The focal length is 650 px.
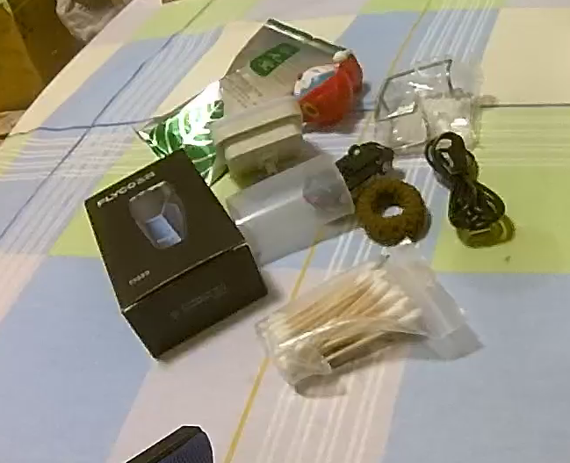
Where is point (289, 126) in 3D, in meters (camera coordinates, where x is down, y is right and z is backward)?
(-0.071, 0.002, -0.446)

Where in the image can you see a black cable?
[472, 197]

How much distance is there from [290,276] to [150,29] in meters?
0.497

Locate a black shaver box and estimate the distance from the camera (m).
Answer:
[177, 258], 0.368 m

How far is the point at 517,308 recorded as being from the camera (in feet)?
1.088

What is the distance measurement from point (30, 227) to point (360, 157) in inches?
11.31

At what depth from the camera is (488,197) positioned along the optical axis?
374 millimetres

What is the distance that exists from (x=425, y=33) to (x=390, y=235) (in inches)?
11.10

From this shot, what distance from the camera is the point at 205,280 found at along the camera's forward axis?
36.5 cm

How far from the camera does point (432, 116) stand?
0.458 m

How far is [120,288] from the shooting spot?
36.3 centimetres

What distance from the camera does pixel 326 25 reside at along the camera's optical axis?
0.652 metres

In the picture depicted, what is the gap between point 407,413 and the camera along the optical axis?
30.5 centimetres

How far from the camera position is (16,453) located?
0.355 meters

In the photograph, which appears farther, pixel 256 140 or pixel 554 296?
pixel 256 140

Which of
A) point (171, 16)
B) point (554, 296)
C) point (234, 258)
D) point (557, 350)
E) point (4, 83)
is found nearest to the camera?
point (557, 350)

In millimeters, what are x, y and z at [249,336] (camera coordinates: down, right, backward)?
(59, -21, -371)

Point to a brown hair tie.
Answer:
(390,210)

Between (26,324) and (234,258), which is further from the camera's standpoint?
(26,324)

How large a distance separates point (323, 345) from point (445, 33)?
0.372 meters
